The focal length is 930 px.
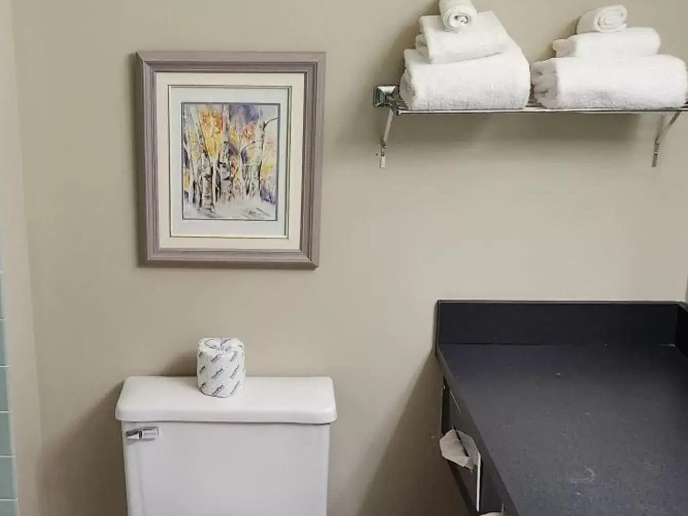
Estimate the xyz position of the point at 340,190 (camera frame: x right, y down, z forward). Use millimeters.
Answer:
(-14, -154, 2140)

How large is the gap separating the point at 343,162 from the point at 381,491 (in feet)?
2.79

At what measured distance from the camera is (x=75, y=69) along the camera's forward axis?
201 centimetres

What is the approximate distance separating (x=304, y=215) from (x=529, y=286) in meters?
0.56

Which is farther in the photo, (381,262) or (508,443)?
(381,262)

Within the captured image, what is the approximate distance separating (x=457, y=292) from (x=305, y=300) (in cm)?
36

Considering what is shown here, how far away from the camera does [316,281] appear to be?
7.21 feet

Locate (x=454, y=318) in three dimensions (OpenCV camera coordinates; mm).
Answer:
(253, 143, 2250)

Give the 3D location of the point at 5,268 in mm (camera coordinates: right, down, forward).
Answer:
(-740, 23, 1951)

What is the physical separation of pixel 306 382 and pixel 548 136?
31.0 inches

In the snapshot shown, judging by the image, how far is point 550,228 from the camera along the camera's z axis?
7.26 ft

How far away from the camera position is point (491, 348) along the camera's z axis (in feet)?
7.42

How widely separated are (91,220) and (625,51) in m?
1.21

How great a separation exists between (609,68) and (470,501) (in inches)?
37.5

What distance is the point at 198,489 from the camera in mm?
2113

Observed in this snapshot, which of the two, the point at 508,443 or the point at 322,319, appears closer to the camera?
the point at 508,443

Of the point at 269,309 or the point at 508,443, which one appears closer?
the point at 508,443

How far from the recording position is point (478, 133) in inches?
83.8

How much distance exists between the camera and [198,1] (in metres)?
2.00

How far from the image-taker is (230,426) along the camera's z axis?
2079 millimetres

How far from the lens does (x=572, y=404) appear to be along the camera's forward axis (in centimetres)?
199
